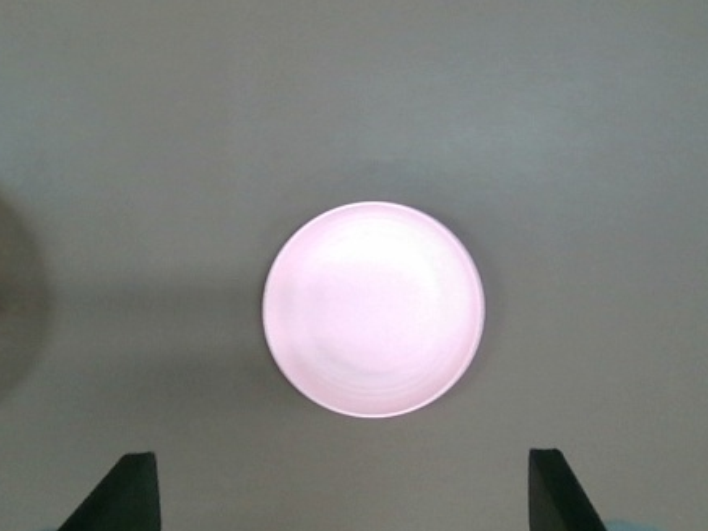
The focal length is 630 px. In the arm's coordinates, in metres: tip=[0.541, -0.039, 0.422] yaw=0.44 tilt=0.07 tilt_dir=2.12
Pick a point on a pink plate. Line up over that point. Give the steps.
Pink plate: pixel (372, 299)
Spot straight below the gripper: (373, 275)
Gap right in the image ~ -0.001 m
Gap up in the image ~ -0.023 m
Image right, in the arm's axes = (cos(yaw), sin(yaw)) = (cos(0.44), sin(0.44)) = (0.905, 0.426)
Image up, in the arm's axes = (-sin(yaw), cos(yaw)) = (-0.426, 0.905)
Move = gap right * image right + gap up * image up = -0.001 * (0.905, 0.426) + (-0.023) * (-0.426, 0.905) = (0.009, -0.021) m
New position = tip + move = (0.541, -0.039) + (0.009, -0.021) = (0.550, -0.060) m
Length of the move = sqrt(0.009**2 + (-0.021)**2) = 0.023 m
Lined up already (within 0.02 m)? 0.023 >= 0.02, so no
